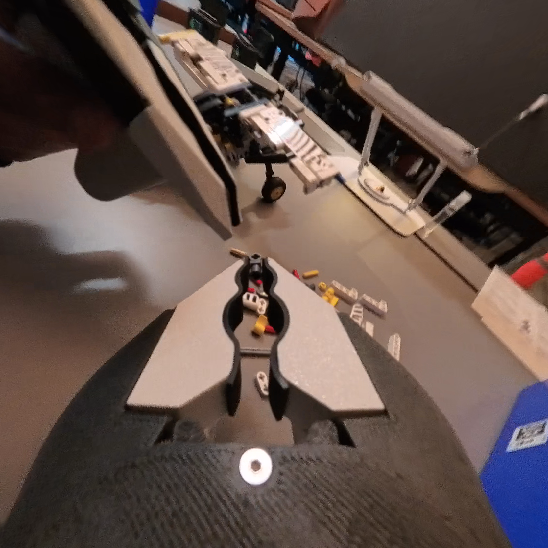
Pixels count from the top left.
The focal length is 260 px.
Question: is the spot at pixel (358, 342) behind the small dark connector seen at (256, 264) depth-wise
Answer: No

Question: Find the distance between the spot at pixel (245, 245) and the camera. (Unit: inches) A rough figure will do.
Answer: Approx. 10 in

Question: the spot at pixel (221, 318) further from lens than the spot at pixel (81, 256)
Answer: No

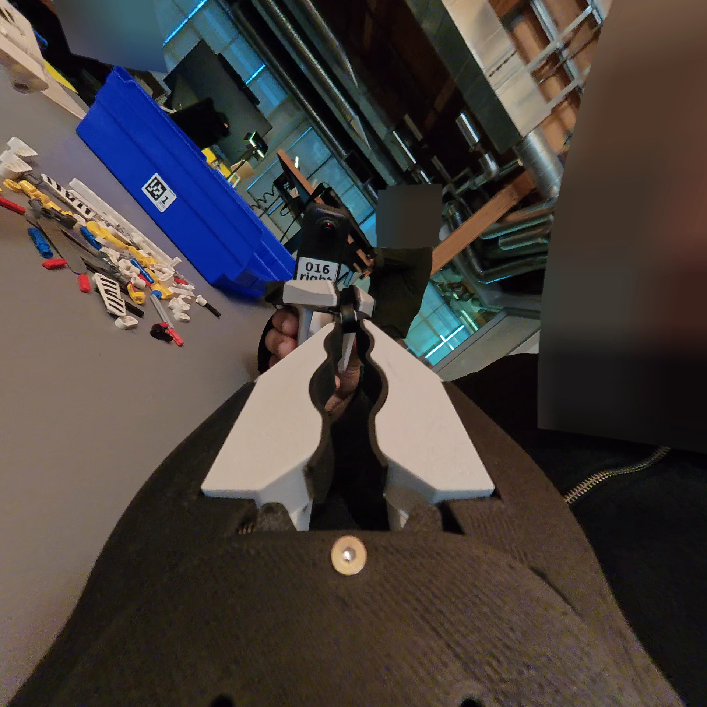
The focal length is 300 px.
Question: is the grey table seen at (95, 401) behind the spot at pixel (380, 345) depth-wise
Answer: Yes

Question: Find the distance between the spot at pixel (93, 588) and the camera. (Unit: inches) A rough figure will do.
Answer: Approx. 2 in

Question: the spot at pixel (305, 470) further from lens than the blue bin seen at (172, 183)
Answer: No

